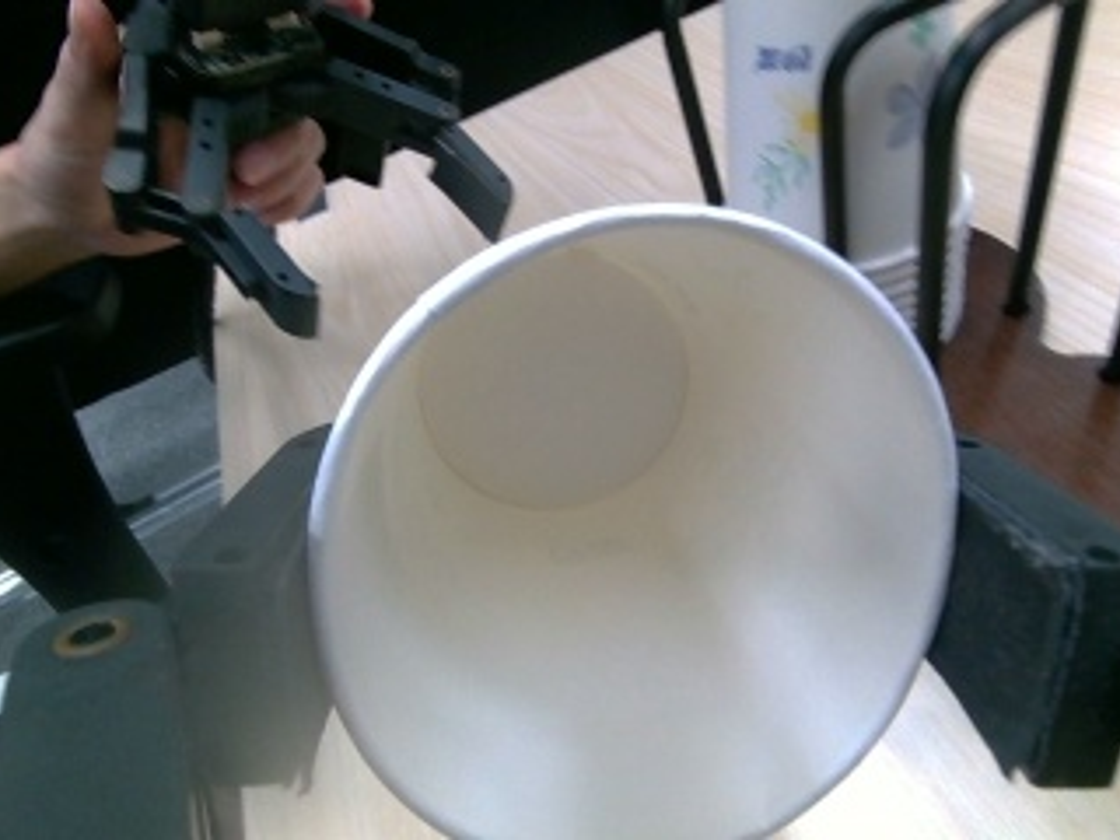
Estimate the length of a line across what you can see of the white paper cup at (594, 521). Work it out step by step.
Physical size ≈ 6.5 cm
Edges: (309, 521), (953, 521)
Apparent size = 953 - 309 = 644 px
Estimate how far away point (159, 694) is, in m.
0.057
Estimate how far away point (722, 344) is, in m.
0.114
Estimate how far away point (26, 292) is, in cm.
38.9
